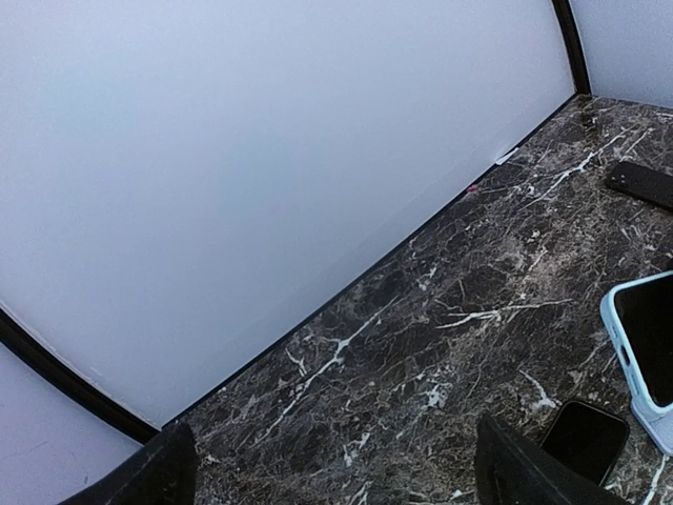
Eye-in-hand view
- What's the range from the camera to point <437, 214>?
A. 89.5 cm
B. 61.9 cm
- B.
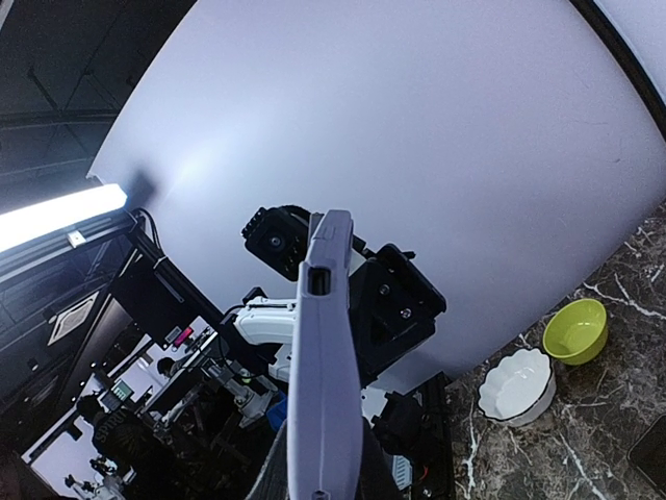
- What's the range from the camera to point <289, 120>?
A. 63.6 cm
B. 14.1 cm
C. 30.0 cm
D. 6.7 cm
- A.
